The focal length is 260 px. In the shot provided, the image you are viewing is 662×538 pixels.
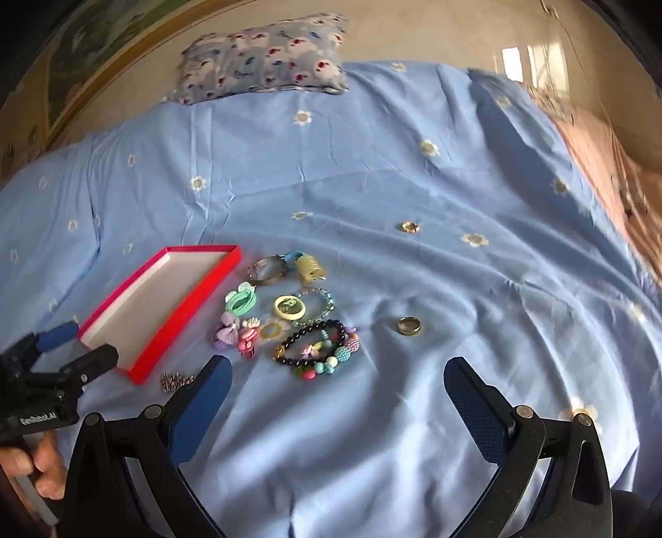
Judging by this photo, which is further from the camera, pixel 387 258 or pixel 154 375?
pixel 387 258

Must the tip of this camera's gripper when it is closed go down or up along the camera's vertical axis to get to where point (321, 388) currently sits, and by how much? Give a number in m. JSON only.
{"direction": "down", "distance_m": 0.047}

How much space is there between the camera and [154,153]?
539 millimetres

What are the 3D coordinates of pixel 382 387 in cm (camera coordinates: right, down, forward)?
(3.6, 8.0, 18.4)

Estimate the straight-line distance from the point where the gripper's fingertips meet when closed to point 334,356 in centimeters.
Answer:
8.9

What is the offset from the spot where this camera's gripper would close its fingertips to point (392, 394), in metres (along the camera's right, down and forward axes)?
(0.041, 0.046, 0.045)

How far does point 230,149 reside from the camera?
1.856 feet

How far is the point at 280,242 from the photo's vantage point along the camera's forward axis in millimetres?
411

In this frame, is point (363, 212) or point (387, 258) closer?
point (387, 258)

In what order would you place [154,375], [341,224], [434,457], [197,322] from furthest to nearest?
[341,224]
[197,322]
[154,375]
[434,457]

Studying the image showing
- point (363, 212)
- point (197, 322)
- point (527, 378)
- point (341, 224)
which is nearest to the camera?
point (527, 378)

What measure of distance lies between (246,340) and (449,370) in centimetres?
20.6

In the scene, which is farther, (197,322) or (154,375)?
(197,322)

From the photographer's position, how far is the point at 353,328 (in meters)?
0.25

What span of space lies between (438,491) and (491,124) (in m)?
0.73

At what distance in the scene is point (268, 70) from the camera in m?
0.47

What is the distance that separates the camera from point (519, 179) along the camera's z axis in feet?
1.39

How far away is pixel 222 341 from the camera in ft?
0.81

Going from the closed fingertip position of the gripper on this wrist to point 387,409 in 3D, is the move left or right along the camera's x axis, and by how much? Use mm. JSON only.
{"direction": "right", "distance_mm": 36}

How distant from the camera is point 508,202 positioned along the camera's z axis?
430 mm

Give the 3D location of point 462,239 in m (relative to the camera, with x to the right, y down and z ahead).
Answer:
(0.197, -0.070, 0.359)

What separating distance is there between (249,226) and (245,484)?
0.48m

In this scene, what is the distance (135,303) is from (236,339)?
0.27m

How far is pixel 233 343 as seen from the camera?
0.25 m

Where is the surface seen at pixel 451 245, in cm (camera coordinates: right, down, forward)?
(16.9, -5.7, 34.5)

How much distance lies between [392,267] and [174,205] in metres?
0.62

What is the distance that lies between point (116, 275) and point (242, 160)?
45.3cm
